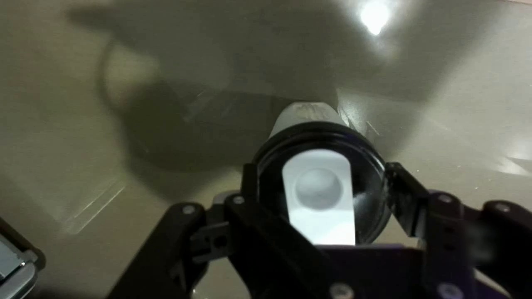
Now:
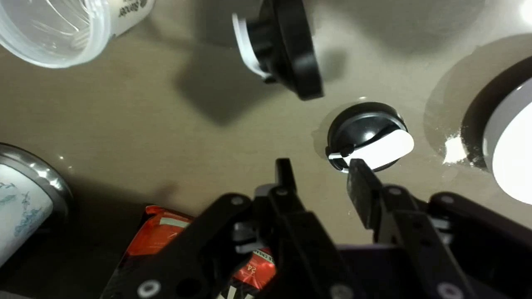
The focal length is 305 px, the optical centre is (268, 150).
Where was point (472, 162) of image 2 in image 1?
out of view
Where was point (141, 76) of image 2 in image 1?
hidden
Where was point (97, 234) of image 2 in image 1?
out of view
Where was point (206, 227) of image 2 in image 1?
on the gripper
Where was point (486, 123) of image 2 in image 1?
out of view
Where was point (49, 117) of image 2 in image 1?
hidden
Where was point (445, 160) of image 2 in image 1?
out of view
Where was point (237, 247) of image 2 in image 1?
on the gripper
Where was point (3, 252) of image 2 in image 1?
out of view
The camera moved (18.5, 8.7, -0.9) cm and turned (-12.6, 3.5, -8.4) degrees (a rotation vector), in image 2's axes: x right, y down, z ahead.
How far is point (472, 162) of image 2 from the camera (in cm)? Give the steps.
Match in image 1: out of view, so can't triangulate
Depth by eye ≈ 39.9 cm
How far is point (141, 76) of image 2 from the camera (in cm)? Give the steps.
Match in image 1: hidden, so can't triangulate
Depth by eye ≈ 37.8 cm
